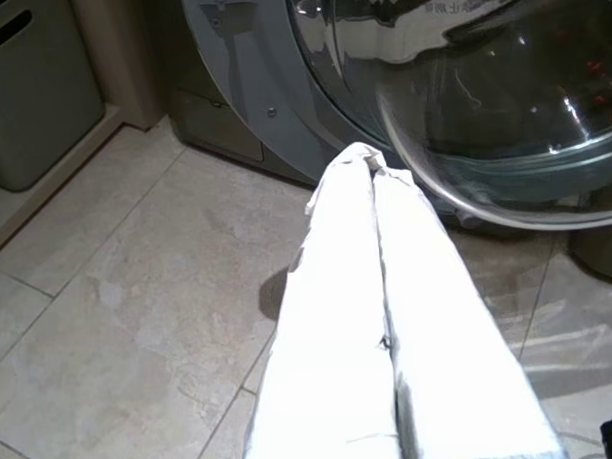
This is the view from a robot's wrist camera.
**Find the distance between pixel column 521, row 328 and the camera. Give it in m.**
0.91 m

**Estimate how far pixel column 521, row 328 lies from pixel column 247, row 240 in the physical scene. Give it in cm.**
48 cm

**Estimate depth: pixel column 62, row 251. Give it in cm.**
106 cm

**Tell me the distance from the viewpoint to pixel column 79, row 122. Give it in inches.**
44 in

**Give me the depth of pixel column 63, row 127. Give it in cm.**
109 cm

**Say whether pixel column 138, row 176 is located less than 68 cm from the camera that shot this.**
no

